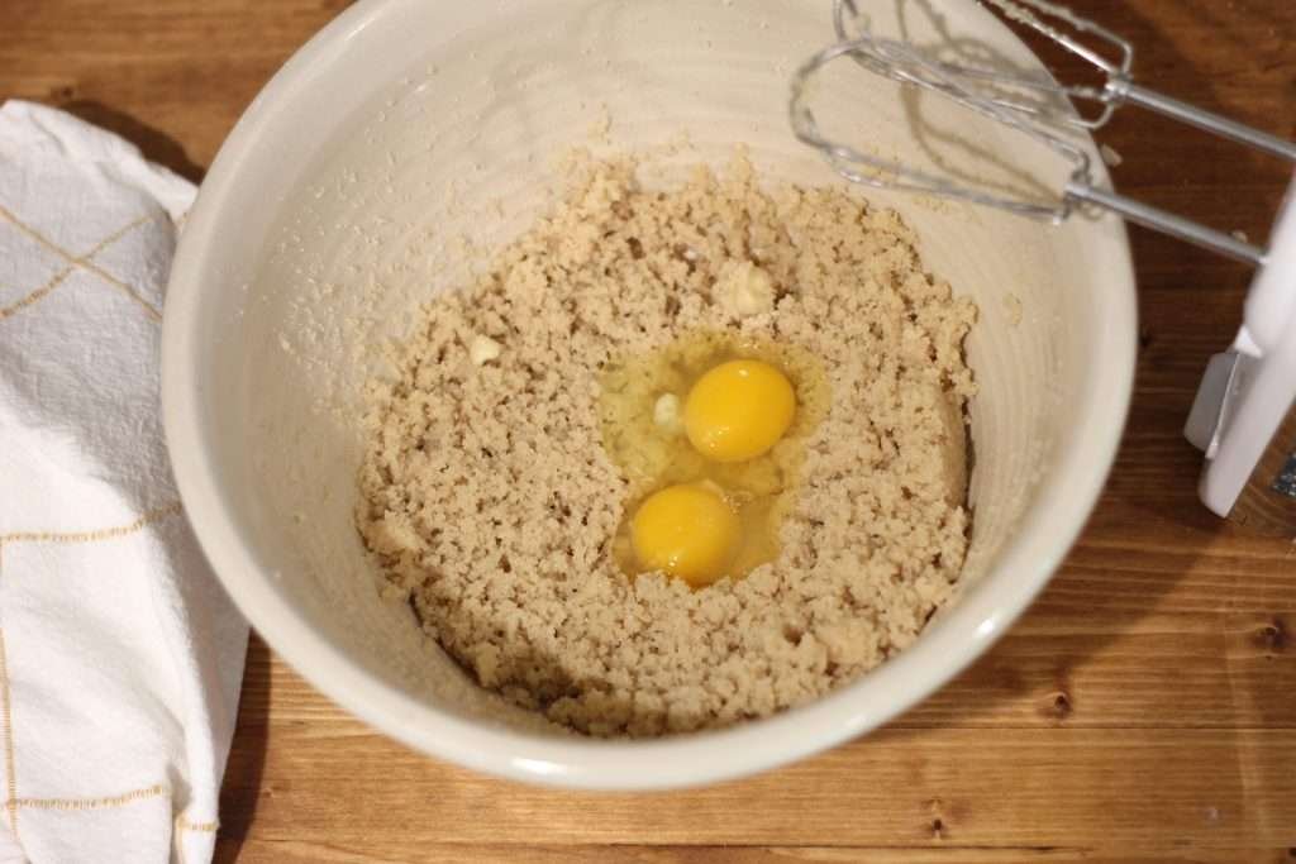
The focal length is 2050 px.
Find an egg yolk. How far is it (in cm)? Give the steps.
Position in the image: (686, 533)
Endpoints: (630, 524), (739, 542)
Apparent size = √((739 - 630)² + (542 - 524)²) = 110 px
True size ≈ 3.8 cm
Distance from the camera = focal length · true size / apparent size = 2050 · 3.8 / 110 = 70.8 cm
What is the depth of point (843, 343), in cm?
72.6
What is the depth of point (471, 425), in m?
0.729
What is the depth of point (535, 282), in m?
0.747
